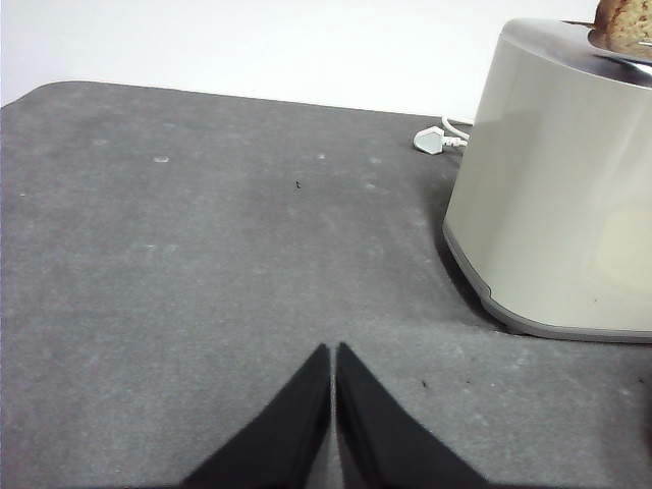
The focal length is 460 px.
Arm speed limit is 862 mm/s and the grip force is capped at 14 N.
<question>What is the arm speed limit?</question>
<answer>862 mm/s</answer>
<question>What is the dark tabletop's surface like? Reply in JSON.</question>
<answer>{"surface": "matte, finely speckled with a few small marks"}</answer>
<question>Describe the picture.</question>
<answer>A cream toaster with bread at its top and a white plug behind it sit on a dark grey surface, with dark gripper tips at the bottom.</answer>
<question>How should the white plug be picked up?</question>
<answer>Grip it by its solid body rather than pulling on the cord.</answer>
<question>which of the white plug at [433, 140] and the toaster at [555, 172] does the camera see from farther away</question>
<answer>the white plug</answer>
